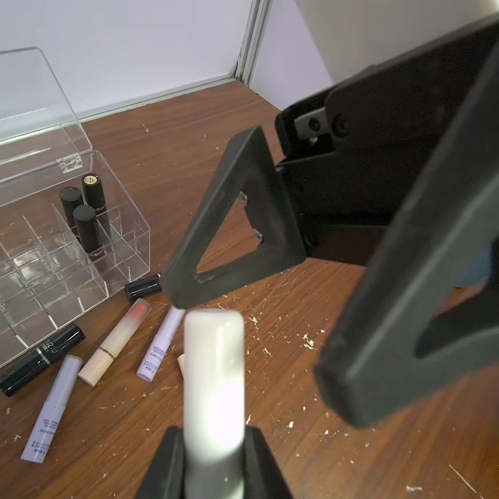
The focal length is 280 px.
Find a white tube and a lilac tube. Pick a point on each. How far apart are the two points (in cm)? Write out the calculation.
White tube: pixel (214, 327), depth ≈ 8.2 cm
Lilac tube: pixel (160, 342), depth ≈ 28.5 cm
Gap across the image ≈ 7.2 cm
Depth gap = 28.5 - 8.2 = 20.3 cm
Total distance = √(gap across the image² + depth gap²) = √(7.2² + 20.3²) = 21.5 cm
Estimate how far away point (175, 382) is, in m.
0.28
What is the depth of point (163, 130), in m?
0.50
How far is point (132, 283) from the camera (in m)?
0.31
